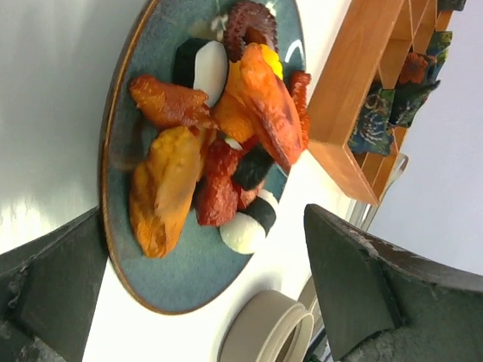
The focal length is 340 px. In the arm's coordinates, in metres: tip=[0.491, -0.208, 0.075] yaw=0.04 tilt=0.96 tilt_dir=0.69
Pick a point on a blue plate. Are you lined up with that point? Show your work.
Blue plate: at (176, 283)
Going straight down, the gripper lands at: (183, 200)
Offset right in the image ≈ 0.012 m, ignoring height (the point only appears left of the landing spot because of the viewpoint)
Offset up in the image ≈ -0.068 m
Image right, in the arm's axes = (cos(yaw), sin(yaw)) = (cos(0.04), sin(0.04)) = (0.999, 0.040)
Image up, in the arm's axes = (-sin(yaw), cos(yaw)) = (-0.040, 0.999)
Move = offset right × image right + offset up × image up = 0.012 × (0.999, 0.040) + (-0.068) × (-0.040, 0.999) = (0.015, -0.067) m
Goal = tip + move = (0.491, -0.208) + (0.015, -0.067) = (0.506, -0.275) m
Length of the move = √(0.015² + (-0.067)²) = 0.069 m
Lined up (within 0.02 m)? 0.069 ≥ 0.02, so no
